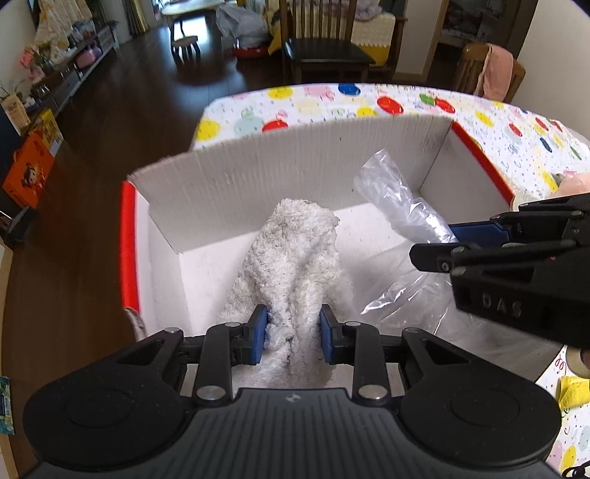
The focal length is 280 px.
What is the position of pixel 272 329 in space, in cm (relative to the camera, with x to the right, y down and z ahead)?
(-1.0, 4.0, 12.9)

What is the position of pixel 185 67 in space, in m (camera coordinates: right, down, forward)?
(-0.945, -1.579, 1.932)

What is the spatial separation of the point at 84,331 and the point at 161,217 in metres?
1.07

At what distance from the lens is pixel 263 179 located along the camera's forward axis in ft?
0.70

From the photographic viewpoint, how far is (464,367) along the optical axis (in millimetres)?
62

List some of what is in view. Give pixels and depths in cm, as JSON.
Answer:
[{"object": "bag", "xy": [391, 192], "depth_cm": 16.7}, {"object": "white cardboard box", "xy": [302, 162], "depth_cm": 21.1}, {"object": "fluffy white towel", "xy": [295, 254], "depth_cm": 15.3}]

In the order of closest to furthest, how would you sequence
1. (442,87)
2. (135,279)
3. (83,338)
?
(135,279)
(83,338)
(442,87)

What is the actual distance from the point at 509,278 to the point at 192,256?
9.70 inches

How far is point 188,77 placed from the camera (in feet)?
5.96

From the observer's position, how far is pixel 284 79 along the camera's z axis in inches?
57.81

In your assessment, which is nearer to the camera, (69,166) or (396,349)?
(396,349)

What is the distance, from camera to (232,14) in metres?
1.54

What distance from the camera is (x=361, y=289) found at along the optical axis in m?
0.23

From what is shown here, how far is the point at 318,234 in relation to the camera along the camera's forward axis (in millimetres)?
161

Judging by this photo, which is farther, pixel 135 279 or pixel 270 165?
pixel 270 165

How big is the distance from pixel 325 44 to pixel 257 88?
61.3cm

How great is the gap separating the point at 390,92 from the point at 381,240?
0.31 m

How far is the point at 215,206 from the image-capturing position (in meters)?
0.22
